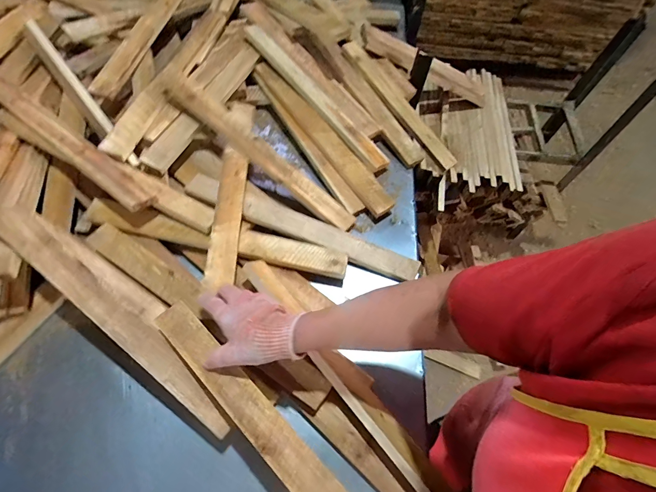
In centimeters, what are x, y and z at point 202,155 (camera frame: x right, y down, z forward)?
(-28.3, -20.5, 78.0)

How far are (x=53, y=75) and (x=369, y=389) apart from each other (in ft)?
3.32

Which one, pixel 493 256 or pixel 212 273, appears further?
pixel 493 256

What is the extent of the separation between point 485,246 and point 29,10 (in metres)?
1.80

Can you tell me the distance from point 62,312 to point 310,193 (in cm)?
50.3

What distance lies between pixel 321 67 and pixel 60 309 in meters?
0.79

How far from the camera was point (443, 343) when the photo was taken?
0.39 m

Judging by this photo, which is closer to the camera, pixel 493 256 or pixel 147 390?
pixel 147 390

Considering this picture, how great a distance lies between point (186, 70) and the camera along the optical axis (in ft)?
2.77

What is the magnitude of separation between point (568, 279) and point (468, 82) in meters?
1.19

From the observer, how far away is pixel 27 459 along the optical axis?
0.51 meters

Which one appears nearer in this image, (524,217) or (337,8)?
(337,8)

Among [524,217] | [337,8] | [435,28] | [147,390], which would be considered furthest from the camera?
[435,28]

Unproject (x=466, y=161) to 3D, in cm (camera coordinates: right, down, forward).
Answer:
(43.1, -26.3, 107.5)

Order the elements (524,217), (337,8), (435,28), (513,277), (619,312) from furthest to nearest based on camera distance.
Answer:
(435,28)
(524,217)
(337,8)
(513,277)
(619,312)

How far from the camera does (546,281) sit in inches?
9.90

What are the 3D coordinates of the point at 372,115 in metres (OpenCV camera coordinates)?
(0.112, -0.325, 0.864)

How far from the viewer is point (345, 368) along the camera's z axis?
0.55 metres

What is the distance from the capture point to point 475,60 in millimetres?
2176

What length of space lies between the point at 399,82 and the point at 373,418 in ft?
2.69

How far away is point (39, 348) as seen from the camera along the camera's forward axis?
59.1 centimetres

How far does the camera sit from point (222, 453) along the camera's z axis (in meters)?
0.53

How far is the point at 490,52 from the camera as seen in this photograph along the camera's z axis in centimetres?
212.5
